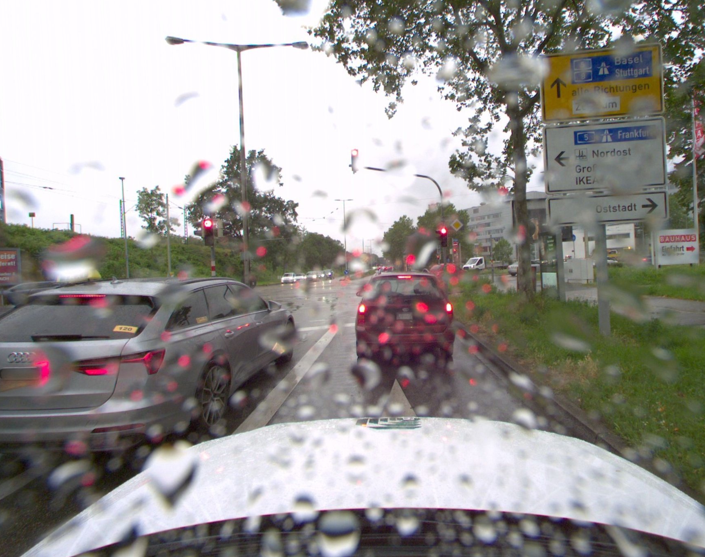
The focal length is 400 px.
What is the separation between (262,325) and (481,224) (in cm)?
422

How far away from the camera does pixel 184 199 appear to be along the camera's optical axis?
66.1m

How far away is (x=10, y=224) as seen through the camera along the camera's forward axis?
36.2m

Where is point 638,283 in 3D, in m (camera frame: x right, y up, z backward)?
(13.15, -0.24, -17.17)

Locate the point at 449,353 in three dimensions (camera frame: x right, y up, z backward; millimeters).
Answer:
(1530, -1145, -6081)

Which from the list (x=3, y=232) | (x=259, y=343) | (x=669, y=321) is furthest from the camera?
(x=3, y=232)

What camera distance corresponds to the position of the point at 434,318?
6091mm

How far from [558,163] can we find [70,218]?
49395 millimetres

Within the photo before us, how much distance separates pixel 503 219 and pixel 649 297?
30.9ft

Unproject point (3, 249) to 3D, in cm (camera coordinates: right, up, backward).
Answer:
(-2606, 220, -3203)

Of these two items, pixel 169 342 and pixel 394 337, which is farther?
pixel 394 337

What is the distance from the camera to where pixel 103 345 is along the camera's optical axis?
3.08m

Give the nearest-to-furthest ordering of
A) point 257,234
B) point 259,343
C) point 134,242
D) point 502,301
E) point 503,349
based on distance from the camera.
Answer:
point 259,343 < point 503,349 < point 502,301 < point 134,242 < point 257,234

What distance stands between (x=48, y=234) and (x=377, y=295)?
138 feet

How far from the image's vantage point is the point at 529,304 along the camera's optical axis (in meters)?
8.20

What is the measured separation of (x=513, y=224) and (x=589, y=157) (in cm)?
165

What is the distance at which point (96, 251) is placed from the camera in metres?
40.1

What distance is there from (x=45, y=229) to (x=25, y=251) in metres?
8.17

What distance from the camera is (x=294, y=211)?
6685 centimetres

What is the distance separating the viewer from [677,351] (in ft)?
16.5

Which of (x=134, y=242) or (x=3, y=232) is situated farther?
(x=134, y=242)

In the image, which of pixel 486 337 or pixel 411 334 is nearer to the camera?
pixel 411 334

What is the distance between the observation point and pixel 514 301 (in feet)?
33.9
